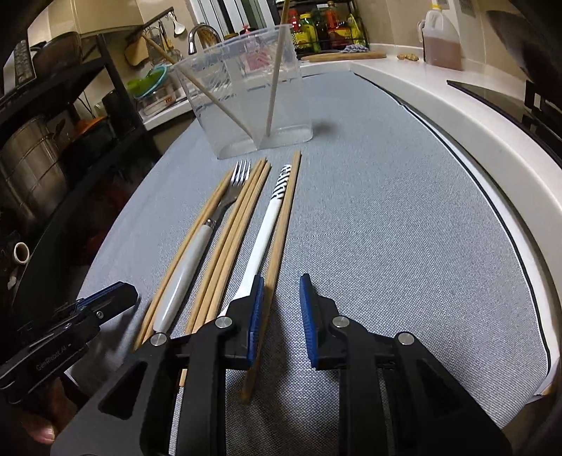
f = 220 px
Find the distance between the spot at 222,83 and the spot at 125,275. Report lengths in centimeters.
24.4 cm

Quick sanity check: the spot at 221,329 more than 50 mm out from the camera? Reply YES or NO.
YES

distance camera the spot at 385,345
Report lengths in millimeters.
67 mm

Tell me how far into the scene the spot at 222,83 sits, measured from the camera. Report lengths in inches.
8.2 in

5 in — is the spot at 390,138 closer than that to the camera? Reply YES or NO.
NO

